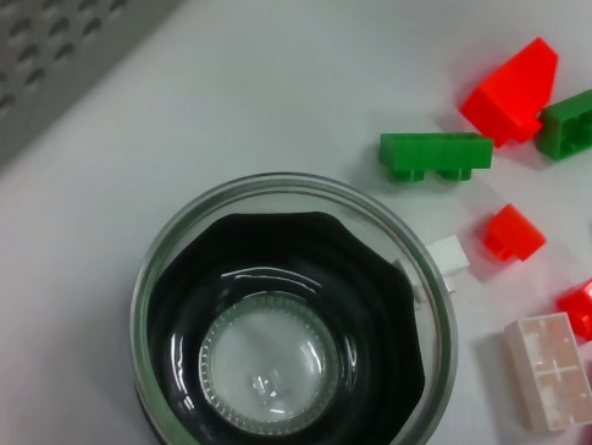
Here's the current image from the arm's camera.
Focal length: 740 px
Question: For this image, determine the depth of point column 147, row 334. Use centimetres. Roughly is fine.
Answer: 17 cm

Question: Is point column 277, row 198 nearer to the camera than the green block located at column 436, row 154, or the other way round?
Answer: point column 277, row 198

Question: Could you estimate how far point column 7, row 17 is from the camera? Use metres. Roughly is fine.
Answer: 0.16 m

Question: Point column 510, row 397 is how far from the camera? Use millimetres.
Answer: 216 mm

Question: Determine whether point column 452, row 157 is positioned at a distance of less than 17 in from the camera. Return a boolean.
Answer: true

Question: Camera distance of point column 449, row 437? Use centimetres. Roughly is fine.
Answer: 21 cm

